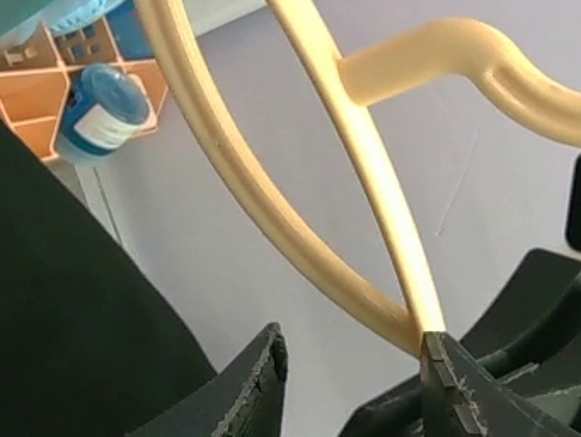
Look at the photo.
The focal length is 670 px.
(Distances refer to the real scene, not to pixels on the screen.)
(1) Could you work out the distance between pixel x=118, y=99 and pixel x=300, y=427?
Solution: 0.401 m
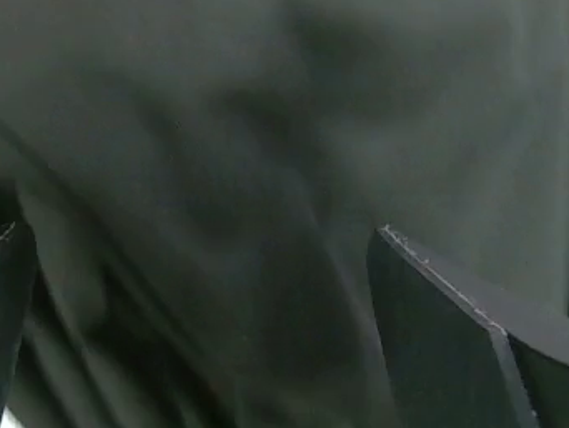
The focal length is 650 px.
(2) Could you work out the distance between pixel x=230, y=205 and pixel x=165, y=258?
Solution: 0.019 m
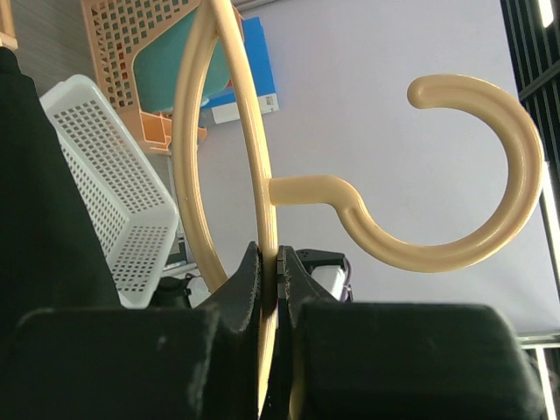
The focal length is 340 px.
(3) Could you work out the distance between pixel x=320, y=183 and pixel x=418, y=346?
Solution: 0.097 m
